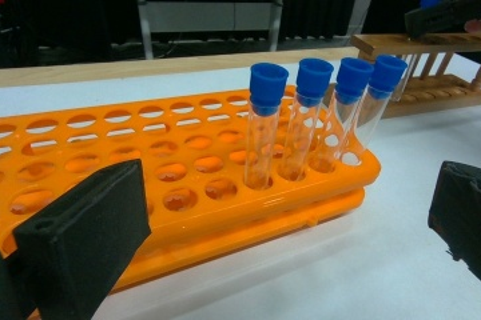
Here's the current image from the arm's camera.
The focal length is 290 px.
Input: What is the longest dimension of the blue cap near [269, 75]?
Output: Measured along its longest side, the blue cap near [269, 75] is about 0.9 in.
